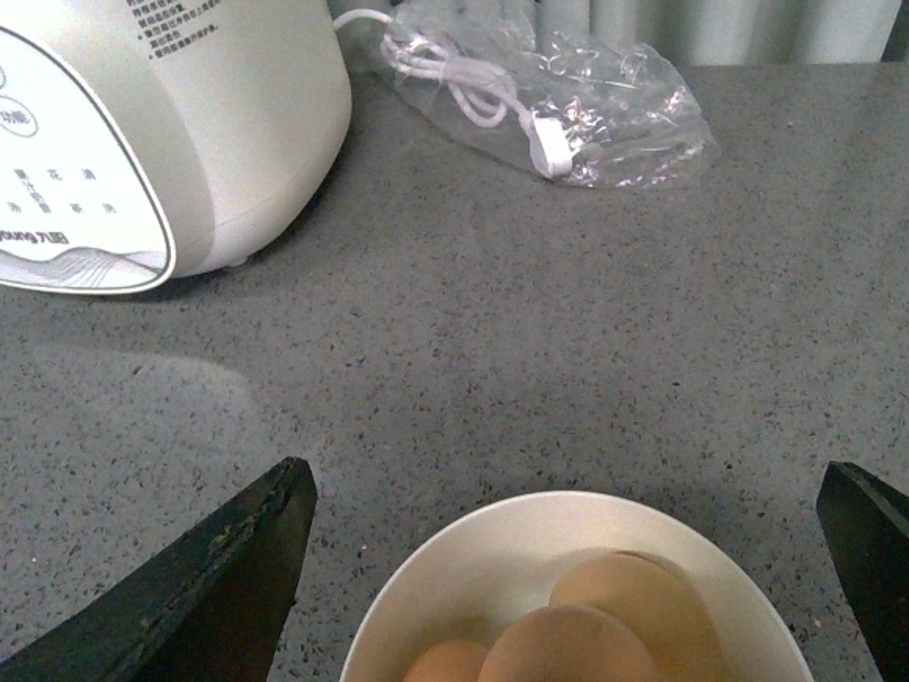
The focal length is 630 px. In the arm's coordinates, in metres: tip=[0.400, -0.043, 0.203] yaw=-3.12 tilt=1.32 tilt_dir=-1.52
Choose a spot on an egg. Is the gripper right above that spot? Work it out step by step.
Egg: at (569, 656)
Where the gripper would land: (560, 596)
Error right in the picture ≈ 0.001 m
Error up in the picture ≈ -0.013 m
Picture right, in the arm's axes = (cos(yaw), sin(yaw)) = (cos(-3.12), sin(-3.12)) = (-1.000, -0.022)
Picture up, in the arm's axes = (-sin(yaw), cos(yaw)) = (0.022, -1.000)
Move = error right × picture right + error up × picture up = 0.001 × (-1.000, -0.022) + (-0.013) × (0.022, -1.000) = (-0.001, 0.013) m
Target = tip + move = (0.400, -0.043) + (-0.001, 0.013) = (0.399, -0.030) m
Distance to move = √((-0.001)² + 0.013²) = 0.013 m
Lined up (within 0.02 m)? 0.013 < 0.02, so yes
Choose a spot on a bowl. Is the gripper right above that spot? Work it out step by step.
Bowl: at (489, 569)
Where the gripper would land: (560, 596)
Error right in the picture ≈ -0.021 m
Error up in the picture ≈ 0.029 m
Picture right, in the arm's axes = (cos(yaw), sin(yaw)) = (cos(-3.12), sin(-3.12)) = (-1.000, -0.022)
Picture up, in the arm's axes = (-sin(yaw), cos(yaw)) = (0.022, -1.000)
Move = error right × picture right + error up × picture up = -0.021 × (-1.000, -0.022) + 0.029 × (0.022, -1.000) = (0.022, -0.029) m
Target = tip + move = (0.400, -0.043) + (0.022, -0.029) = (0.422, -0.072) m
Distance to move = √(0.022² + (-0.029)²) = 0.036 m
Lined up (within 0.02 m)? 0.036 ≥ 0.02, so no
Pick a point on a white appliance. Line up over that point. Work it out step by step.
White appliance: at (176, 102)
Where the gripper would land: (560, 596)
Error right in the picture ≈ -0.143 m
Error up in the picture ≈ 0.188 m
Picture right, in the arm's axes = (cos(yaw), sin(yaw)) = (cos(-3.12), sin(-3.12)) = (-1.000, -0.022)
Picture up, in the arm's axes = (-sin(yaw), cos(yaw)) = (0.022, -1.000)
Move = error right × picture right + error up × picture up = -0.143 × (-1.000, -0.022) + 0.188 × (0.022, -1.000) = (0.147, -0.185) m
Target = tip + move = (0.400, -0.043) + (0.147, -0.185) = (0.547, -0.228) m
Distance to move = √(0.147² + (-0.185)²) = 0.236 m
Lined up before the move (within 0.02 m)? 0.236 ≥ 0.02, so no
